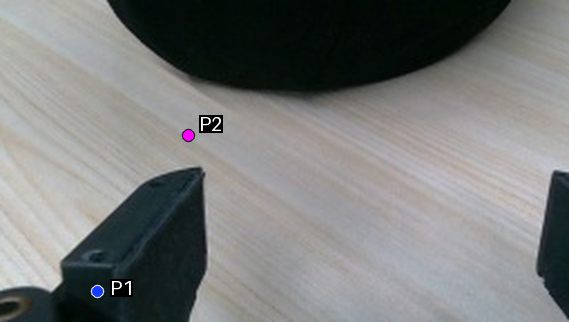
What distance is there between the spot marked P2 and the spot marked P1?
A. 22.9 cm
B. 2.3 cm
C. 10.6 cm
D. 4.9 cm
C. 10.6 cm
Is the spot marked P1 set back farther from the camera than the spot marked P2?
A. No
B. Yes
A. No
